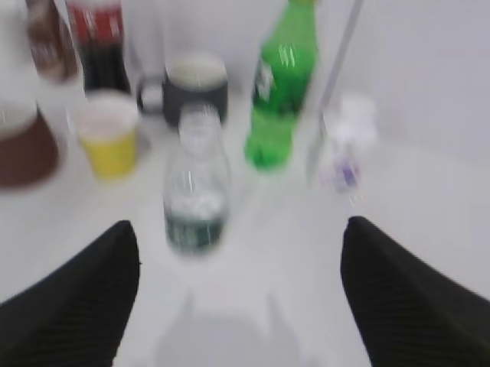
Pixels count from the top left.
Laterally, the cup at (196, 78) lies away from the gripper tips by 5 cm to the left.
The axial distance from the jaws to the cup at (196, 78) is 39 cm.
